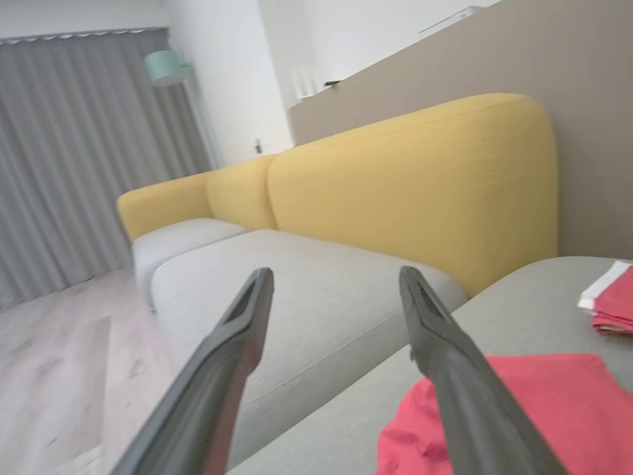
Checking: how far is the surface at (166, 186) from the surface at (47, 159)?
47.5 in.

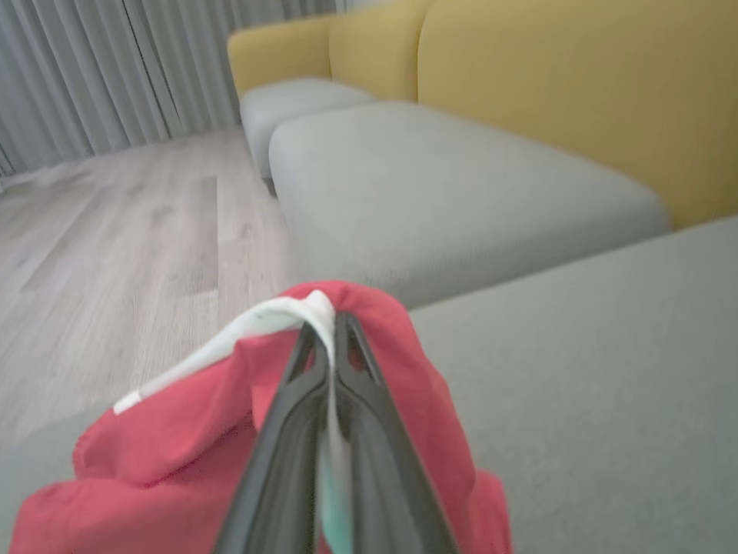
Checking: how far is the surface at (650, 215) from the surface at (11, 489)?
34.2 in.

